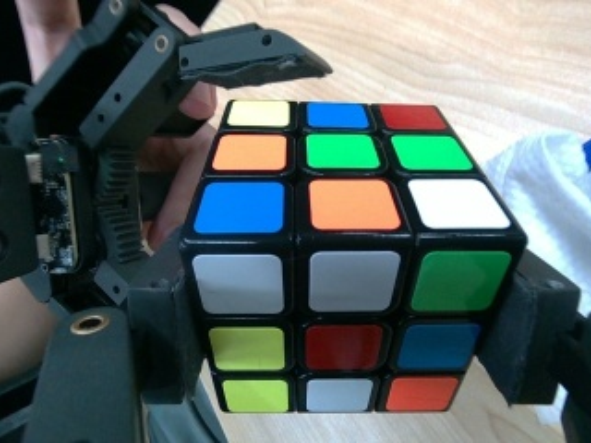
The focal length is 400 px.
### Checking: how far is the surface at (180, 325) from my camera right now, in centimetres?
6.9cm.

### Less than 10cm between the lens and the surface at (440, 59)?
Nope.

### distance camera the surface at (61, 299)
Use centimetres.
14.7cm.

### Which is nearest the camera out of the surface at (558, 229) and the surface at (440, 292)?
The surface at (440, 292).

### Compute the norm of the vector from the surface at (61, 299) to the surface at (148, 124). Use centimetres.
7.2cm.

